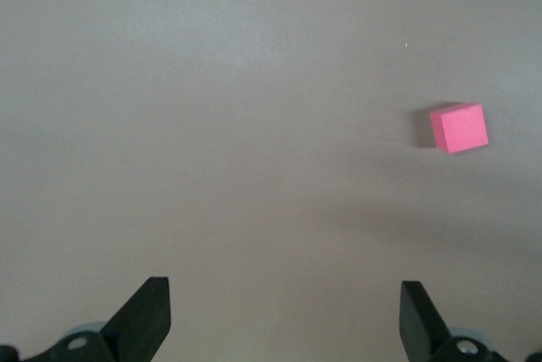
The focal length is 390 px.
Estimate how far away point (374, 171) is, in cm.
64.2
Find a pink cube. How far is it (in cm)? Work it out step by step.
Location: (459, 124)
Edge pixels: (455, 105), (464, 150)
Size in pixels = sqrt((464 - 455)**2 + (150 - 105)**2) = 46 px
Real size ~ 6.8 cm
Distance from the camera = focal length * real size / size in pixels = 390 * 6.8 / 46 = 57.7 cm
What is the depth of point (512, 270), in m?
0.662
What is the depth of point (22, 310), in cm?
71.1
